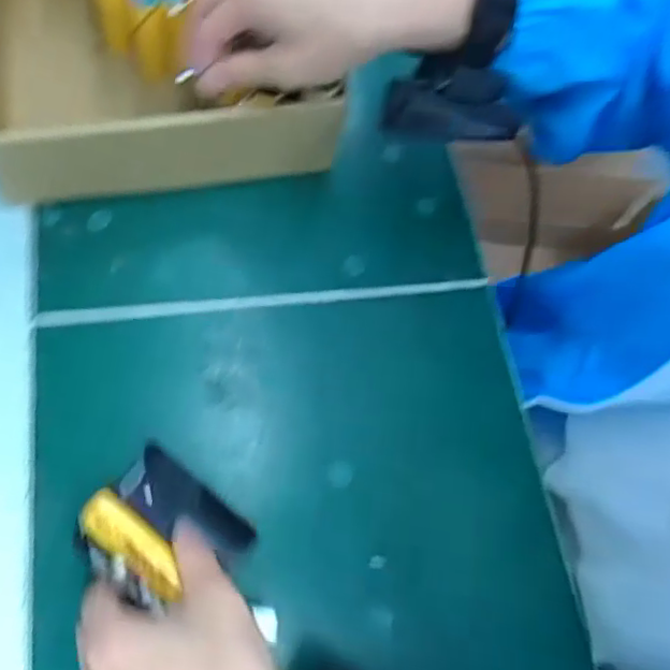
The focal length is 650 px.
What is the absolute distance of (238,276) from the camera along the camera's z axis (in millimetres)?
424

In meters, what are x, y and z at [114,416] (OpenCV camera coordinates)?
(-0.140, 0.051, 0.392)

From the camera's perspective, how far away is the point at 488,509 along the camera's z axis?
0.420 m

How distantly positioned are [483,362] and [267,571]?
0.190 metres

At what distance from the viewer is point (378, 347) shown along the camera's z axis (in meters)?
0.436

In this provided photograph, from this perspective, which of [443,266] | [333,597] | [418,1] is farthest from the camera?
[443,266]

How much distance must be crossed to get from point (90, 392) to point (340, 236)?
19.7 cm

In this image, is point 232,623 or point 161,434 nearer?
point 232,623

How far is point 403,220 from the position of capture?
1.536 feet

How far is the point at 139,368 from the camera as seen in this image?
0.400 m

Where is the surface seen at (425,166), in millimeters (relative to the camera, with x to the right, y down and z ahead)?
(58, -120, 480)

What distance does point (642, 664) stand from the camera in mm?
351

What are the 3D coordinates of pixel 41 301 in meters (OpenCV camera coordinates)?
(-0.190, -0.022, 0.390)

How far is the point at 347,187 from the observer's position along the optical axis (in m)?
0.464

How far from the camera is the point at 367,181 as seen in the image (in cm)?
47.0

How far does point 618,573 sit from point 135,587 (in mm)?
239

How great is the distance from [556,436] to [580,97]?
19.3cm

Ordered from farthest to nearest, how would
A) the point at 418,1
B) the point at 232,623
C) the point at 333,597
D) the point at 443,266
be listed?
the point at 443,266 → the point at 333,597 → the point at 418,1 → the point at 232,623

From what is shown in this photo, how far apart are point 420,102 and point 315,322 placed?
0.483 ft

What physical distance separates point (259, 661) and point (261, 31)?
0.306m

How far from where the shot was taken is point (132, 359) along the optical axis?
0.400 m

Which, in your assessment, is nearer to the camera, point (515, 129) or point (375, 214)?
point (515, 129)

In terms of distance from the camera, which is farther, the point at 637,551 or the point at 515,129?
the point at 515,129
